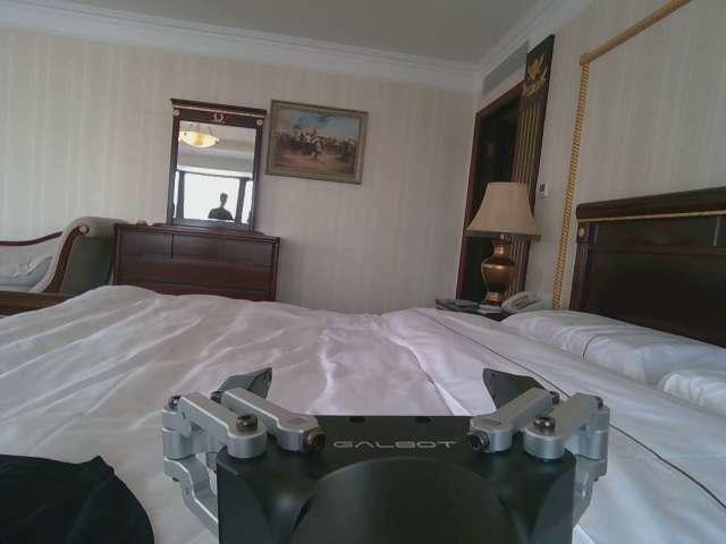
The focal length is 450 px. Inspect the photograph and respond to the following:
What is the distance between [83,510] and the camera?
42.4 centimetres

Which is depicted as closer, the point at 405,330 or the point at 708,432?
the point at 708,432

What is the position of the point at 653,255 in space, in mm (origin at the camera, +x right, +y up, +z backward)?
(1114, 77, -1646)

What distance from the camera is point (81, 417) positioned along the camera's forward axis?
61.1cm

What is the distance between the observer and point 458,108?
143.94 inches

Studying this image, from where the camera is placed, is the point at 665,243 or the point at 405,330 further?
the point at 665,243

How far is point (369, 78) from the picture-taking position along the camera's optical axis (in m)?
3.543

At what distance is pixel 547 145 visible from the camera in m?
2.533

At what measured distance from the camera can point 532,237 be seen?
2.429 m

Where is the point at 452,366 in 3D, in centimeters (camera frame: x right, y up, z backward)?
(20.2, -19.4, -94.4)

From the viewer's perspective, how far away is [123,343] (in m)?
0.973

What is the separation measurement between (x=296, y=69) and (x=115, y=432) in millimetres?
3418

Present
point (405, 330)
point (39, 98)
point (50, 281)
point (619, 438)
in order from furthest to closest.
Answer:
point (39, 98) > point (50, 281) > point (405, 330) > point (619, 438)

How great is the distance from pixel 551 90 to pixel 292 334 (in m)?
2.202

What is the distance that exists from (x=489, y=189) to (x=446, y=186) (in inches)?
47.45

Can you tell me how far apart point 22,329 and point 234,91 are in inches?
113.20

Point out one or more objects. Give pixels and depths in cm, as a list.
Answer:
- T-shirt [69,499]: 44.5 cm

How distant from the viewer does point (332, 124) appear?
3533 mm
